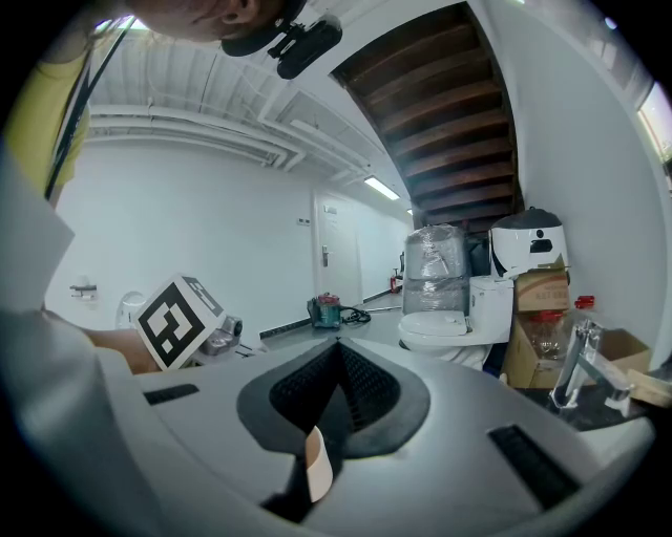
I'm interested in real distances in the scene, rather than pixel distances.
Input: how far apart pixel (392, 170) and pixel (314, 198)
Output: Roughly 5.4 feet.
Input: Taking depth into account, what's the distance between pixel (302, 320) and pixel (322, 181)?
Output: Roughly 7.6 feet.
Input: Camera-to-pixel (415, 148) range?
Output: Roughly 4.3 feet.
